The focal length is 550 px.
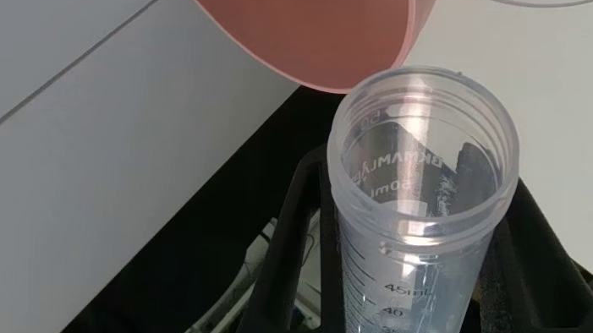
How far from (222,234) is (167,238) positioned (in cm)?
12.0

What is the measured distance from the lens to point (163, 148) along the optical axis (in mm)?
595

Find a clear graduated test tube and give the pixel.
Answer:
(408, 259)

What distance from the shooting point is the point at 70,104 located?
424mm

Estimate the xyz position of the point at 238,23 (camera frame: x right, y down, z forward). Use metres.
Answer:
(-0.028, -0.072, 0.281)

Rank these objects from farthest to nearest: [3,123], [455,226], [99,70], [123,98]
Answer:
[123,98]
[99,70]
[3,123]
[455,226]

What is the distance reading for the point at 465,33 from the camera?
28.0 cm

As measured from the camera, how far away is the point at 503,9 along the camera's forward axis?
253mm

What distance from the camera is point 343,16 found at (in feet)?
0.877

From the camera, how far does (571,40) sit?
0.779 feet

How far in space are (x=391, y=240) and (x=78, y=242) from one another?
53.0 cm

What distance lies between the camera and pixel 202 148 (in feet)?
2.243

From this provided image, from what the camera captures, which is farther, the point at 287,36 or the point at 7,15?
the point at 7,15

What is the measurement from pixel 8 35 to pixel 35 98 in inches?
2.38

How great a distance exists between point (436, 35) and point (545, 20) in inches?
2.60

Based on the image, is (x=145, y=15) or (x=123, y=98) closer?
(x=145, y=15)

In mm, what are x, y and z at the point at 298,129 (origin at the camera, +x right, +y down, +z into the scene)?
(9, -82, 1237)

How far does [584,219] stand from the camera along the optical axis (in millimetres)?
320
